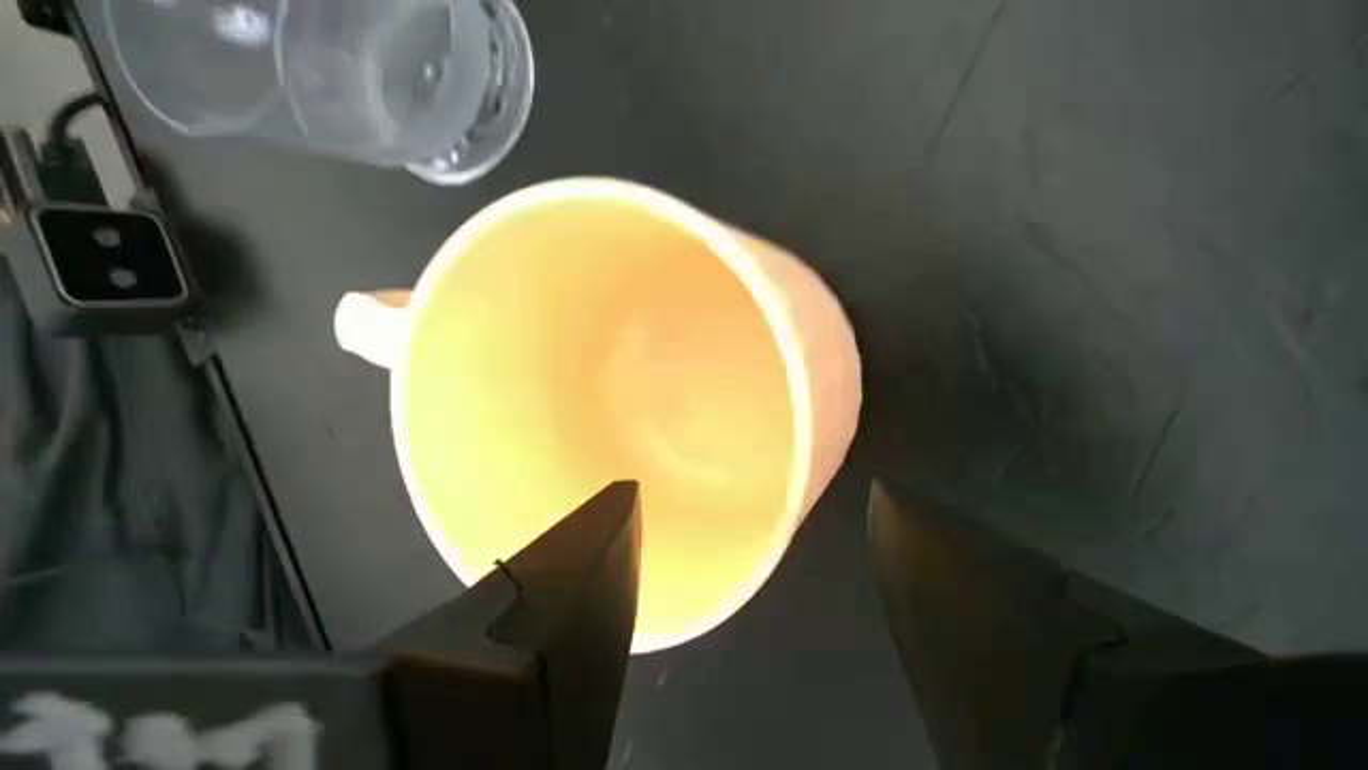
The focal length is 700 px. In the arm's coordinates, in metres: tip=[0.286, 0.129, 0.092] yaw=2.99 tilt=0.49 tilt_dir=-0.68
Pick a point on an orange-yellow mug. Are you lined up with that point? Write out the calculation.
Orange-yellow mug: at (614, 343)
Spot straight below the gripper: (862, 420)
Gap right in the image ~ -0.071 m
Gap up in the image ~ 0.021 m
Image right, in the arm's axes = (cos(yaw), sin(yaw)) = (cos(2.99), sin(2.99)) = (-0.989, 0.151)
Image up, in the arm's axes = (-sin(yaw), cos(yaw)) = (-0.151, -0.989)
Move = gap right * image right + gap up * image up = -0.071 * (-0.989, 0.151) + 0.021 * (-0.151, -0.989) = (0.067, -0.031) m
Target = tip + move = (0.286, 0.129) + (0.067, -0.031) = (0.353, 0.098) m
Distance to move = sqrt(0.067**2 + (-0.031)**2) = 0.074 m
Lined up (within 0.02 m)? 0.074 >= 0.02, so no
